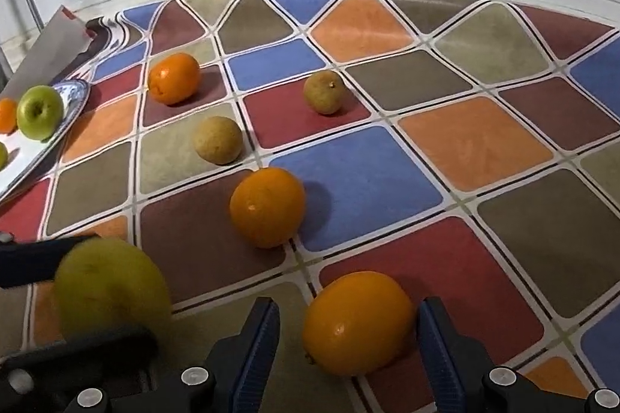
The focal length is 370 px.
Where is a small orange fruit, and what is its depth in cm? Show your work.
Position in the image: (267, 203)
Endpoints: (241, 234), (296, 178)
Apparent size = sqrt((296 - 241)^2 + (234 - 178)^2) = 78 px
Actual size: about 3.2 cm
Depth = focal length * actual size / apparent size = 370 * 3.2 / 78 = 15.2 cm
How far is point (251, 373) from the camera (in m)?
0.085
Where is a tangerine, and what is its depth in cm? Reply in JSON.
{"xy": [174, 76], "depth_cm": 22.9}
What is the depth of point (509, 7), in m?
0.235
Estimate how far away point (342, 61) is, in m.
0.267
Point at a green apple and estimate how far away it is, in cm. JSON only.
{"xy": [41, 106], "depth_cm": 22.8}
